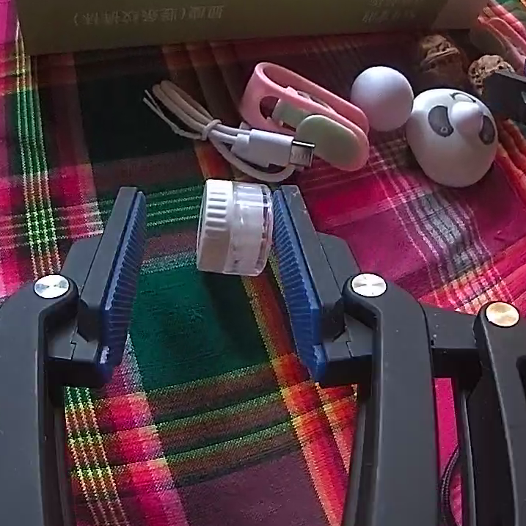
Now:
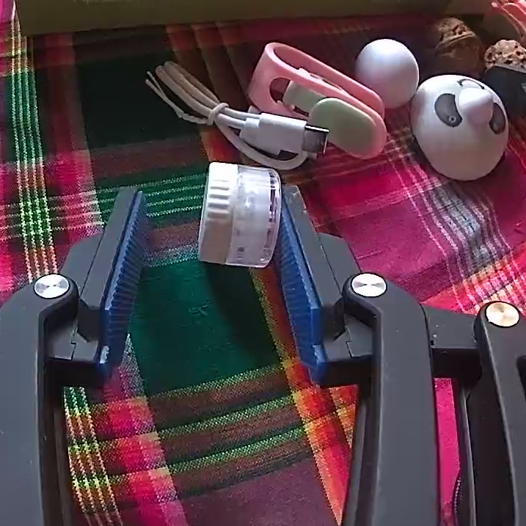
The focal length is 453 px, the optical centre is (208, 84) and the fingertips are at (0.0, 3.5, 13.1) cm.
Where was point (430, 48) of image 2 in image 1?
[416, 65]
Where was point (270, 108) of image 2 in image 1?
[260, 125]
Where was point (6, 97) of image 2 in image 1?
[11, 113]
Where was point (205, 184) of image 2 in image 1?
[201, 196]
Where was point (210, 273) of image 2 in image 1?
[207, 279]
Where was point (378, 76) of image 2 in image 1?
[373, 98]
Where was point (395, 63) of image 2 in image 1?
[388, 85]
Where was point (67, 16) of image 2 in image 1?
[68, 38]
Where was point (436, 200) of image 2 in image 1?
[418, 210]
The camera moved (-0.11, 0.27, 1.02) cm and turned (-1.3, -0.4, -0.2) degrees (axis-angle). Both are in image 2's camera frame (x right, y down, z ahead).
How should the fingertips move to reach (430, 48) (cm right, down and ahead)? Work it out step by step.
Same point in image 1: (416, 65)
Lens distortion: too large to triangulate
Depth ≈ 17.6 cm
Right of the camera ≈ 9.5 cm
Down from the camera ≈ -1.5 cm
From the fingertips = (right, down, depth) - fingertips = (9.5, -1.5, 17.6) - (0.0, 3.5, 13.1) = (9.5, -5.0, 4.5) cm
Would the fingertips close on that exact spot? no
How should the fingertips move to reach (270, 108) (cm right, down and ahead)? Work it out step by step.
Same point in image 1: (260, 125)
Lens distortion: small
With the camera's turn undone = (260, 125) rotated by (1.3, 0.4, 0.2) degrees = (263, 115)
Parallax in x = 263 - 270 = -7 px, too small to triangulate
Depth ≈ 14.6 cm
Right of the camera = (x - centre x) × depth / focal length = (270 - 208) × 14.6 / 453 = 2.0 cm
Down from the camera = (y - centre y) × depth / focal length = (108 - 84) × 14.6 / 453 = 0.8 cm
From the fingertips = (right, down, depth) - fingertips = (2.0, 0.8, 14.6) - (0.0, 3.5, 13.1) = (2.0, -2.7, 1.5) cm
Would the fingertips close on that exact spot? no
